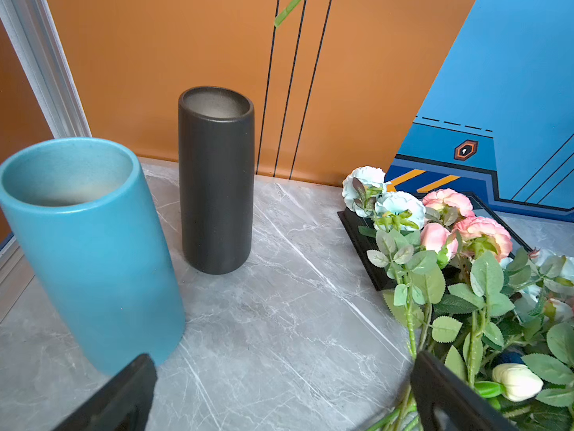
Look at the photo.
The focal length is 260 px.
Input: False or true: from the camera, it is false that the teal cylinder vase at (91, 251) is left of the black cylinder vase at (215, 180)?
Output: false
Input: From the viewpoint of someone standing in front of the camera but facing away from the lens, on which side, right or left, does the black cylinder vase at (215, 180) sit relative to the teal cylinder vase at (91, 251)?
Output: right
Input: If the black cylinder vase at (215, 180) and the teal cylinder vase at (91, 251) swapped places, would the black cylinder vase at (215, 180) look bigger to the camera afterward?
Output: yes
